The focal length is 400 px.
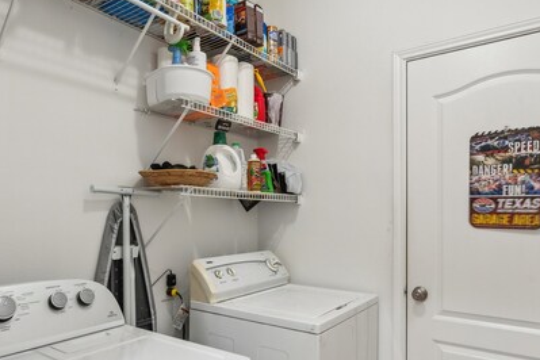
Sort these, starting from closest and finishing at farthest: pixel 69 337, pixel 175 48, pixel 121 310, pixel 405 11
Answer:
pixel 69 337
pixel 121 310
pixel 175 48
pixel 405 11

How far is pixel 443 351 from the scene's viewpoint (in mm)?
1954

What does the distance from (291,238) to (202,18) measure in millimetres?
1312

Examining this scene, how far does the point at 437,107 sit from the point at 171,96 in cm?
129

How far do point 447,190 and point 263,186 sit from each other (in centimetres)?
91

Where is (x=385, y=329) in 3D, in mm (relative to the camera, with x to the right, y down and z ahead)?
(596, 783, 2099)

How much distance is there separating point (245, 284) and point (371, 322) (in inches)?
26.0

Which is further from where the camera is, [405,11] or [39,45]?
[405,11]

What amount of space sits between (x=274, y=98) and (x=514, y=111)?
120 centimetres

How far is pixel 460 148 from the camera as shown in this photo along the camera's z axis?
78.2 inches

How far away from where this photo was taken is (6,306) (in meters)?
1.15

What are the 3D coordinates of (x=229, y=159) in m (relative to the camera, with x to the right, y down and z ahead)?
(-0.20, -0.10, 1.99)

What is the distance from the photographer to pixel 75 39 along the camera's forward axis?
1610 millimetres

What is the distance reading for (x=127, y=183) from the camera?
5.81 ft

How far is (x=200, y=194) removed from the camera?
1.73 meters

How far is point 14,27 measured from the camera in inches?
55.8

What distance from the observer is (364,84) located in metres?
2.27

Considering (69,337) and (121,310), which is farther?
(121,310)

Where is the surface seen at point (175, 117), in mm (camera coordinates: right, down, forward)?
(-476, -309, 2011)

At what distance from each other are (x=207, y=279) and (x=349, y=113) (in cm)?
120

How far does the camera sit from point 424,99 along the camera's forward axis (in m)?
2.09

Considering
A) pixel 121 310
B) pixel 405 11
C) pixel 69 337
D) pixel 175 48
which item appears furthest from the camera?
pixel 405 11

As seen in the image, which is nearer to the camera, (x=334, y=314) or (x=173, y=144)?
(x=334, y=314)
